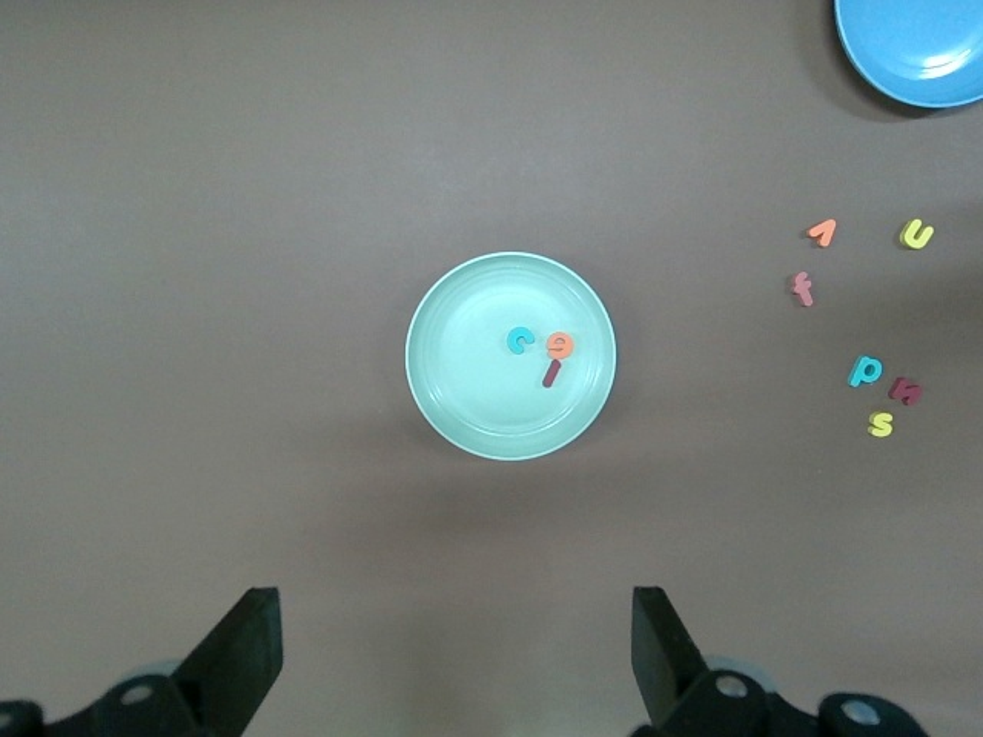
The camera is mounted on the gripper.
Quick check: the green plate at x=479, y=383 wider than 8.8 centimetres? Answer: yep
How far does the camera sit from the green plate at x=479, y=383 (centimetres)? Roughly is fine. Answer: approximately 58 centimetres
